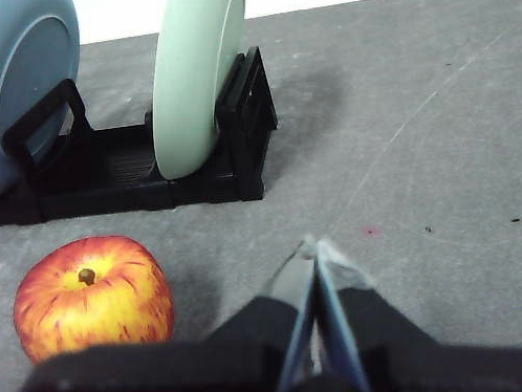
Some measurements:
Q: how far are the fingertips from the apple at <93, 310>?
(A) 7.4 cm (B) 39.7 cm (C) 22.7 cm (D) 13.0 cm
D
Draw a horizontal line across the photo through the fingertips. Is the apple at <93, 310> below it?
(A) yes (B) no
A
